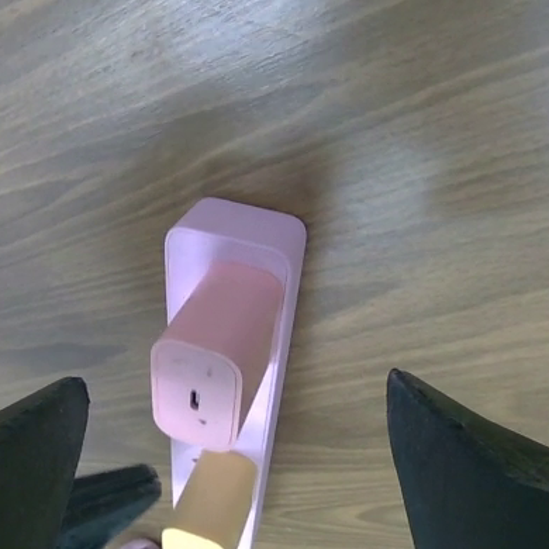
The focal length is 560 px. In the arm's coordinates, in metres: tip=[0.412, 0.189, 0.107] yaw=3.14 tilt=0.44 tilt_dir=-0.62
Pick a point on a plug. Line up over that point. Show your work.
Plug: at (213, 352)
Where the gripper would land: (246, 366)
Offset right in the image ≈ -0.007 m
Offset up in the image ≈ 0.008 m
Image right, in the arm's axes = (cos(yaw), sin(yaw)) = (cos(3.14), sin(3.14)) = (-1.000, 0.002)
Image up, in the arm's axes = (-sin(yaw), cos(yaw)) = (-0.002, -1.000)
Move = offset right × image right + offset up × image up = -0.007 × (-1.000, 0.002) + 0.008 × (-0.002, -1.000) = (0.007, -0.008) m
Goal = tip + move = (0.412, 0.189) + (0.007, -0.008) = (0.419, 0.181) m
Length of the move = √(0.007² + (-0.008)²) = 0.011 m
Lined up to begin with (within 0.02 m)? 0.011 < 0.02, so yes
